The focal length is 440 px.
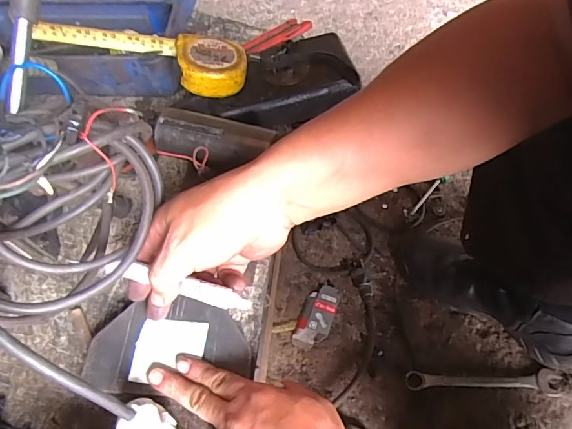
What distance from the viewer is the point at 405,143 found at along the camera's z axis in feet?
0.986

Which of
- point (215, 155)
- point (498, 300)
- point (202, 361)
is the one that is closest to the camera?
point (202, 361)

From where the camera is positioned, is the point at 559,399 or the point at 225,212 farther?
the point at 559,399

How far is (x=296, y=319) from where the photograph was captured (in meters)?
0.715

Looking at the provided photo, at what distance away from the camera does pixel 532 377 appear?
0.639m

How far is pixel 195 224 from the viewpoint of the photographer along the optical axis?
300 mm

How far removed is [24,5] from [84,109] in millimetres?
93

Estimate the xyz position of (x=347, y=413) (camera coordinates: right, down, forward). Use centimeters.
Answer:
(8.9, 29.1, 63.7)

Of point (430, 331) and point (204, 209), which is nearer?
point (204, 209)

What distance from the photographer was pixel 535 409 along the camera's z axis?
623mm

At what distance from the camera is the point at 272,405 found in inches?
12.15

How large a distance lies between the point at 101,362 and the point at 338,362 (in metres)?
0.398

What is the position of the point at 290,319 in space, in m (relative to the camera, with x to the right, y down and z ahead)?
(0.007, 0.172, 0.717)

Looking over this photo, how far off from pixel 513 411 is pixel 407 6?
2.932 feet

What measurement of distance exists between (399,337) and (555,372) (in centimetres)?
22.5

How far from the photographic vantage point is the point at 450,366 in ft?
2.172

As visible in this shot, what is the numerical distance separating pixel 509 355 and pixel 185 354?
518 mm

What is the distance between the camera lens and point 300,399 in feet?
1.025

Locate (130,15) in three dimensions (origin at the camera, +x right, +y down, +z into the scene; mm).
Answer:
(-201, -258, 564)

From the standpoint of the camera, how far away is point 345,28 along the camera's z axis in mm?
1034

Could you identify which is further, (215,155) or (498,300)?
(498,300)

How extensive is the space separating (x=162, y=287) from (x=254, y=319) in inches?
4.72

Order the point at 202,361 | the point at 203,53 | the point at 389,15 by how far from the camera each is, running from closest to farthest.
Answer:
1. the point at 202,361
2. the point at 203,53
3. the point at 389,15
